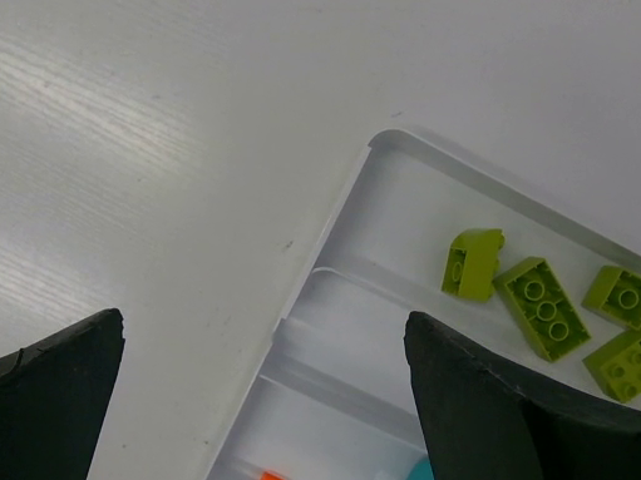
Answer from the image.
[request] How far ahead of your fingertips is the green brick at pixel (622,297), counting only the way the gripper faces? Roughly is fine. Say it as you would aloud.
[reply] eleven centimetres
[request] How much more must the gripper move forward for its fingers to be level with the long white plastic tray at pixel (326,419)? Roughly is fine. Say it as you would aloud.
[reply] five centimetres
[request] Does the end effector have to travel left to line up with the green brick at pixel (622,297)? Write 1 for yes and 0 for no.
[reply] 0
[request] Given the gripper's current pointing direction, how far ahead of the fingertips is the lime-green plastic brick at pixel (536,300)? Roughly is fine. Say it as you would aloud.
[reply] eleven centimetres
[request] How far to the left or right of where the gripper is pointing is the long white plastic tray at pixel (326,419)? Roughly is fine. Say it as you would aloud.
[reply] right by four centimetres
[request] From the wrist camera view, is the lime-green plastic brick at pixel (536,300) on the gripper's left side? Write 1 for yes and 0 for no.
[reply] 0
